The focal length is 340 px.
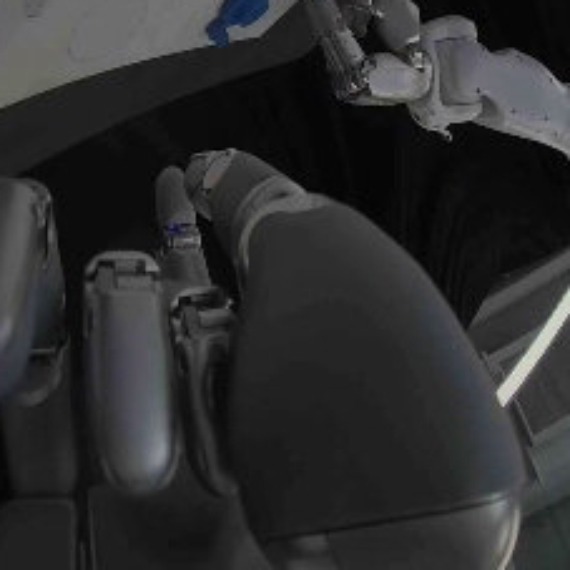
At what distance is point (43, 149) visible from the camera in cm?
26.3

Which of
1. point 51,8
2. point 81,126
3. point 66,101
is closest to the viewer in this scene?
point 51,8

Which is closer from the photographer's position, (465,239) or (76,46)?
(76,46)

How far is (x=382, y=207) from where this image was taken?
3.531 feet

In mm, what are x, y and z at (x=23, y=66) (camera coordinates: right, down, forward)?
(-153, -100, 143)

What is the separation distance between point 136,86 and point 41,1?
20.7cm

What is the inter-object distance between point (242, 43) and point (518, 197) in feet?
4.836

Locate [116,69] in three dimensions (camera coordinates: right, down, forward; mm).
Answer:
(-148, -152, 249)

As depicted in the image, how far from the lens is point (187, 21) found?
0.248 metres

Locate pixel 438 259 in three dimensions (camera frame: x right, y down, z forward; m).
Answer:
(0.631, -0.075, 1.313)

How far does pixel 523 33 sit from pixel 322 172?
928 millimetres

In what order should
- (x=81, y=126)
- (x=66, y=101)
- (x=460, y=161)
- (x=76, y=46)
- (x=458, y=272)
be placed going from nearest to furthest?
(x=76, y=46), (x=66, y=101), (x=81, y=126), (x=460, y=161), (x=458, y=272)

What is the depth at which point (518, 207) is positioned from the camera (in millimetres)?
1365

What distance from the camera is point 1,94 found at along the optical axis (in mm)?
144

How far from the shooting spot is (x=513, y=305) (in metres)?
2.764

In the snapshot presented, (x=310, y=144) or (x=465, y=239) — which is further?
(x=465, y=239)

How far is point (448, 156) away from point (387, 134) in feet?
1.201

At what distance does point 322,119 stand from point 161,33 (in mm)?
746

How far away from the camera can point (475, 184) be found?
1.263 metres

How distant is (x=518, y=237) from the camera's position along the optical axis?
56.94 inches

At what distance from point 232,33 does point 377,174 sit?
759 millimetres

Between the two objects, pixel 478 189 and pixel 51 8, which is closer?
pixel 51 8

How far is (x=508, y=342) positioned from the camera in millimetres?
2671
